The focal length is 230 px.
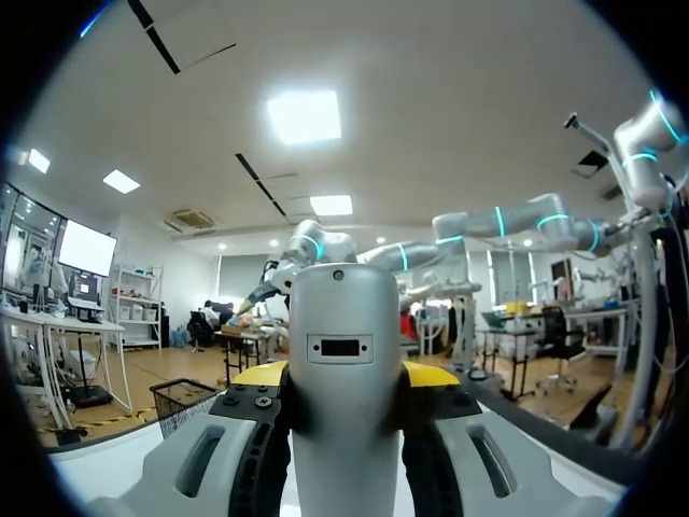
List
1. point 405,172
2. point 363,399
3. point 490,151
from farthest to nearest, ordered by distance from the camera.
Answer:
point 405,172, point 490,151, point 363,399

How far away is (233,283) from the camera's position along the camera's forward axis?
5.35 metres

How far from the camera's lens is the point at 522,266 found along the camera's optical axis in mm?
4687

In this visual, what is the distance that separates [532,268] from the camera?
184.13 inches

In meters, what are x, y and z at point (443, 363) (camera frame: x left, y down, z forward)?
(-1.575, 1.639, 3.396)

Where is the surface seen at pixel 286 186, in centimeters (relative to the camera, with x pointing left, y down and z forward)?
(86.7, -109.9, 292.0)

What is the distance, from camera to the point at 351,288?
3.48 inches

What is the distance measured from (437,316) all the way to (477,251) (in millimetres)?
2178

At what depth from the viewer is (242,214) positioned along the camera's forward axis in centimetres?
364.4

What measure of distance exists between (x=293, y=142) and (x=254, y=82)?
0.86 m

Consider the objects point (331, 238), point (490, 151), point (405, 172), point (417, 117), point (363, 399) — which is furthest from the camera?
point (405, 172)

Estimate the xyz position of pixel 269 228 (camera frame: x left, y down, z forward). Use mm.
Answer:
(1555, -735, 4191)

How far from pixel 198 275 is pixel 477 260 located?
7396 millimetres

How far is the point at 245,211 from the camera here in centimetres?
355.0

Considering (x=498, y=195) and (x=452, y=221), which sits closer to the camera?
(x=452, y=221)

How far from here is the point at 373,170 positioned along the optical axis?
2643 millimetres

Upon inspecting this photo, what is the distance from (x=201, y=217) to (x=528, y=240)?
277.53 inches

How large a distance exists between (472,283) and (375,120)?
179.2 cm

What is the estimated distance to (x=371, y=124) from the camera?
1867 mm

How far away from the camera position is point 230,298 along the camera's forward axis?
207.37 inches

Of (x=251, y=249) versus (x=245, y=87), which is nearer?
(x=245, y=87)

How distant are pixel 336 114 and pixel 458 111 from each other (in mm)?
1129

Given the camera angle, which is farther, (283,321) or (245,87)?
(283,321)
